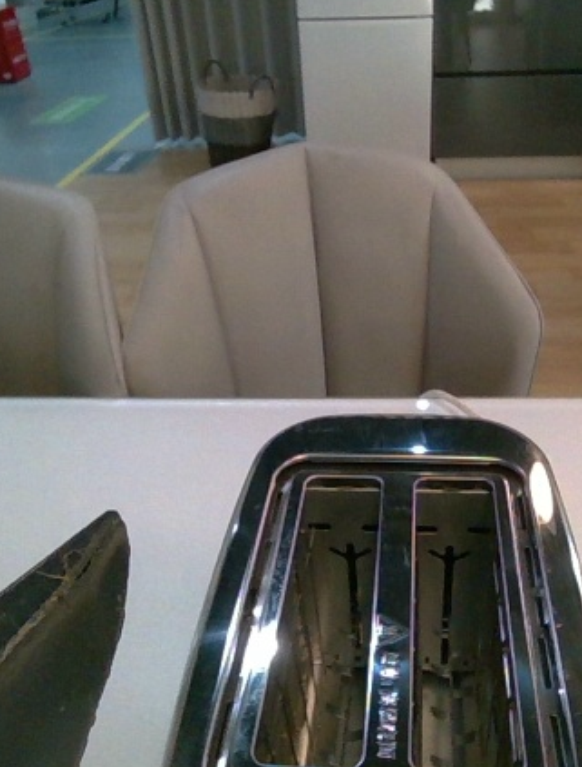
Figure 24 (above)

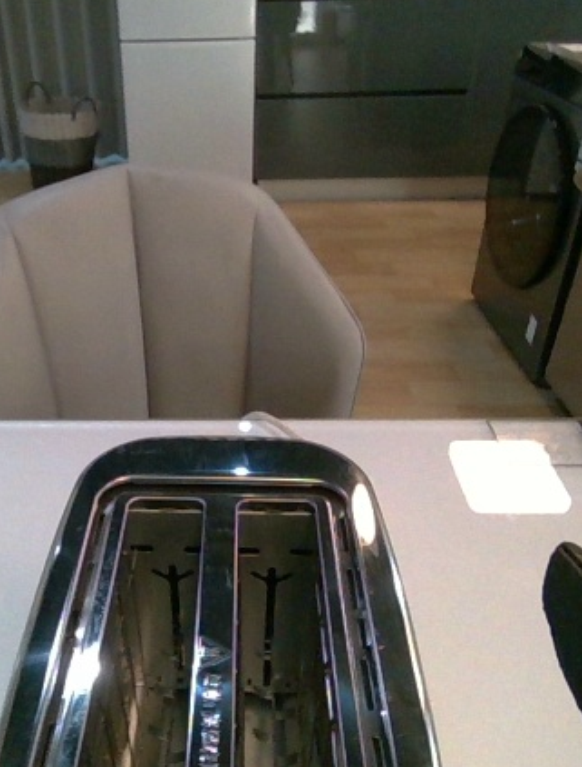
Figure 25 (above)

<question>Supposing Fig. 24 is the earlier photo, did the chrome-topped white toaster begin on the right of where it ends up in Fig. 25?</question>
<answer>yes</answer>
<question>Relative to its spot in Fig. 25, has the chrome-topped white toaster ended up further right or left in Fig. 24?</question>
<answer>right</answer>
